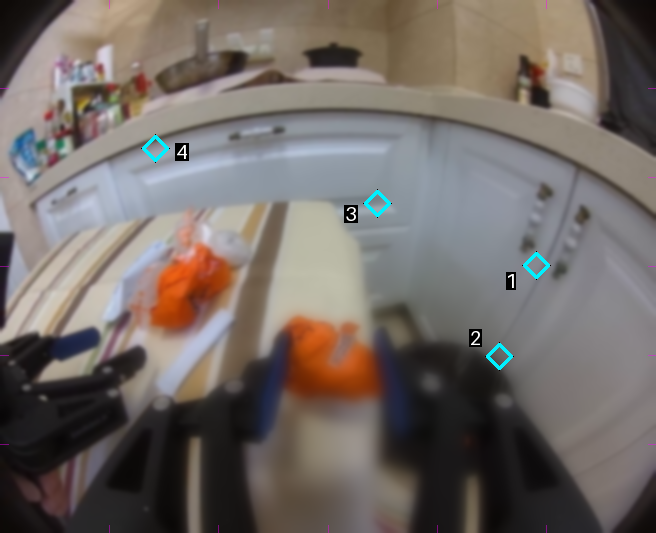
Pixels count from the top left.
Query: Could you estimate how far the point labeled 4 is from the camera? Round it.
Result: The scene depth at the point labeled 4 is 42 centimeters.
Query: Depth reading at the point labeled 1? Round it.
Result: Seen from the camera, the point labeled 1 lies at a depth of 32 centimeters.
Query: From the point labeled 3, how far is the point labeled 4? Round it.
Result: The point labeled 3 and the point labeled 4 sit about 59 centimeters from each other.
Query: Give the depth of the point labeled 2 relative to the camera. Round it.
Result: The scene depth at the point labeled 2 is 43 centimeters.
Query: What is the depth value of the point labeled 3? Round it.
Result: The picture puts the point labeled 3 at a depth of 65 centimeters.
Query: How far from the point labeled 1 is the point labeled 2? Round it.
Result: A string stretched from the point labeled 2 to the point labeled 1 would measure 22 centimeters.
